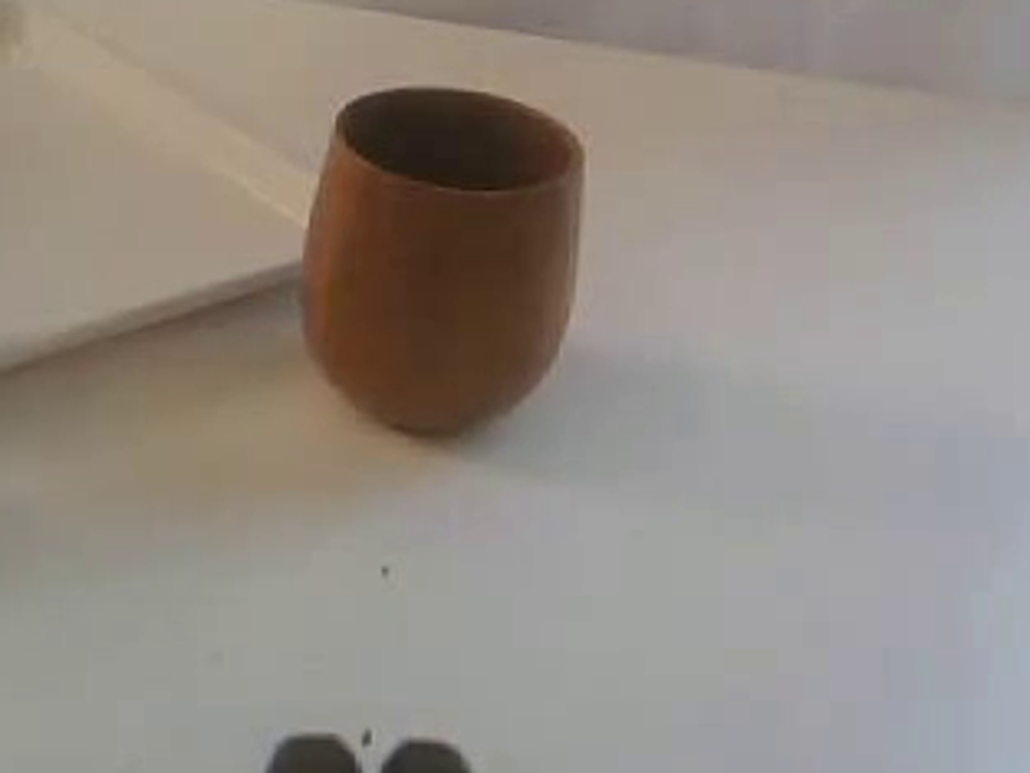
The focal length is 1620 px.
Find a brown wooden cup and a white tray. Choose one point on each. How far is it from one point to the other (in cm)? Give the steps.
Brown wooden cup: at (445, 222), depth ≈ 39.6 cm
White tray: at (31, 199), depth ≈ 53.4 cm
Gap across the image ≈ 13.2 cm
Depth gap = 53.4 − 39.6 = 13.8 cm
Total distance = √(gap across the image² + depth gap²) = √(13.2² + 13.8²) = 19.1 cm
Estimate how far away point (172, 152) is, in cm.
57.3
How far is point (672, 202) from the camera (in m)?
0.586
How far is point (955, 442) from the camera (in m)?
0.471
